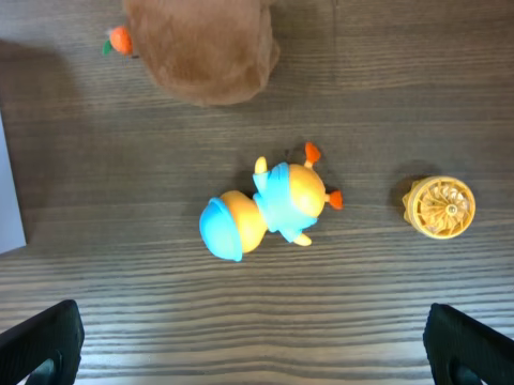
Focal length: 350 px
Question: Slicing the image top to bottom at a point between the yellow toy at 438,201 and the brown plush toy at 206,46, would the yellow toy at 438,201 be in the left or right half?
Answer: right

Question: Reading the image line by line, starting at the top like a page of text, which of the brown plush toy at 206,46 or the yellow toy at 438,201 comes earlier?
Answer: the brown plush toy

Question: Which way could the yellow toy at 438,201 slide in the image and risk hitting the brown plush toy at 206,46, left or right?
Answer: left

